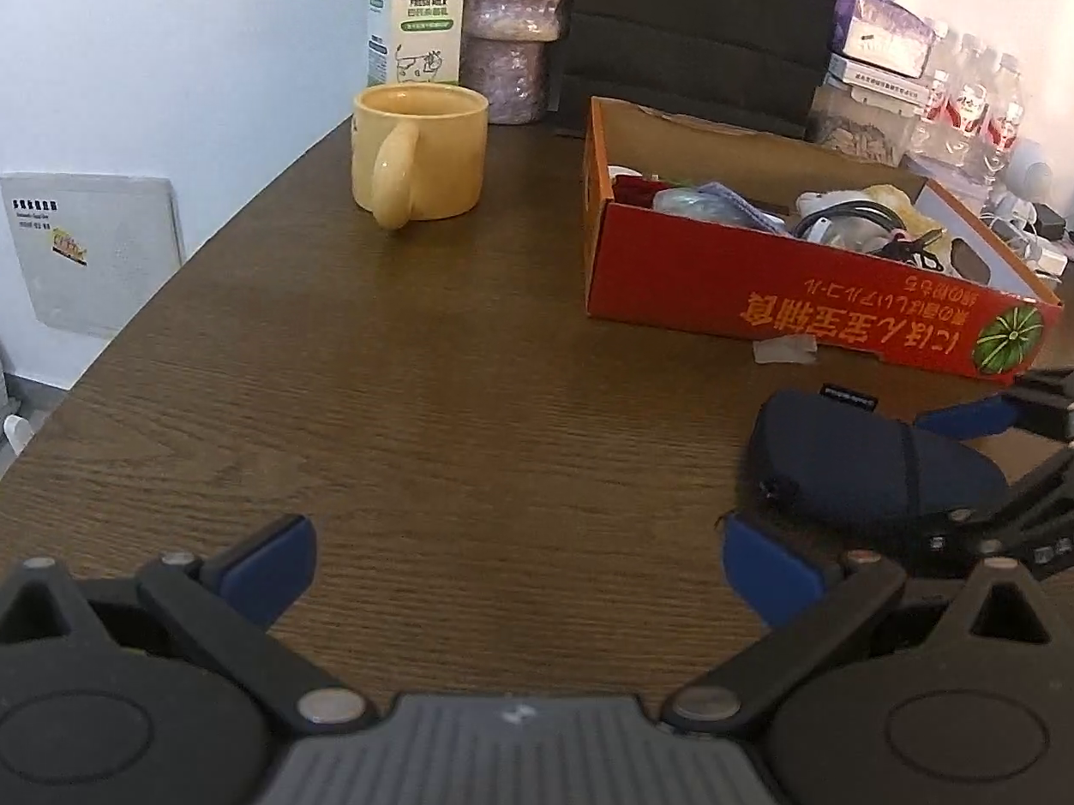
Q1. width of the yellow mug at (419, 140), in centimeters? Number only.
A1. 9.2

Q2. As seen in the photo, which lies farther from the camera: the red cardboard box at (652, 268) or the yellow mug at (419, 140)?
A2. yellow mug

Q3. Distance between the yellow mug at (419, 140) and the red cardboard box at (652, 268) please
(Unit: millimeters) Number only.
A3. 176

